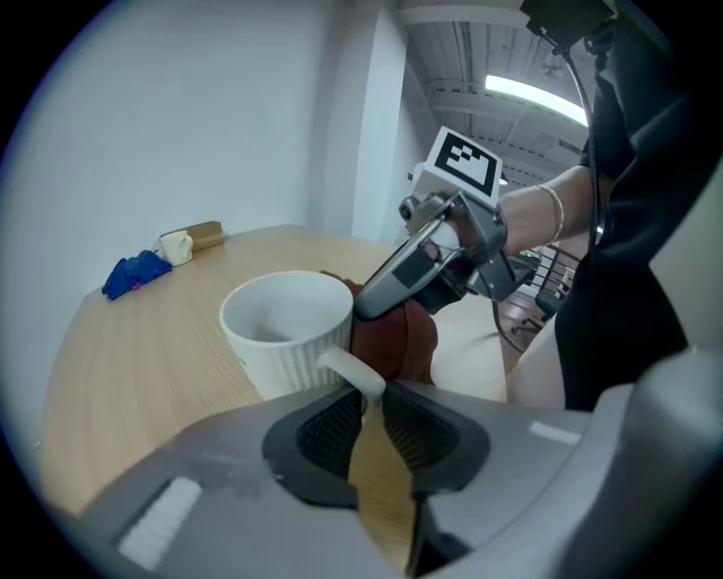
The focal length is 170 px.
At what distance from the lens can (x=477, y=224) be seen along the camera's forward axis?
107 mm

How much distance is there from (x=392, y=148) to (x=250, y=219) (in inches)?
46.20

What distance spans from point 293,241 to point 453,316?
575 millimetres

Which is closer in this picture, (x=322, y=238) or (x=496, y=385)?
(x=496, y=385)

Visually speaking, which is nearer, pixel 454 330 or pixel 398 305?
pixel 398 305

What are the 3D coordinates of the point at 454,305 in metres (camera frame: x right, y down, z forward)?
(0.182, 0.029, 0.318)

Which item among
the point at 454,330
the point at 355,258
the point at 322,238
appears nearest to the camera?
the point at 454,330

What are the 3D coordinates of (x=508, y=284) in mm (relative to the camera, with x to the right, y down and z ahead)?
(134, -7, 130)

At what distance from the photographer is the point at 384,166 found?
44.09 inches

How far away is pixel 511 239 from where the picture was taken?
129 millimetres

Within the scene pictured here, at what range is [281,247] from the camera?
0.527 metres

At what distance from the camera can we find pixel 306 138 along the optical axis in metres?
0.754

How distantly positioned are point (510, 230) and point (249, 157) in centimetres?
96.5

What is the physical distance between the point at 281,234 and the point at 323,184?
0.586 metres

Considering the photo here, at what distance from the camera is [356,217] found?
107.4 centimetres

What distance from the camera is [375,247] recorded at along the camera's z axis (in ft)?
2.007

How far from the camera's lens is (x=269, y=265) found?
1.290 feet
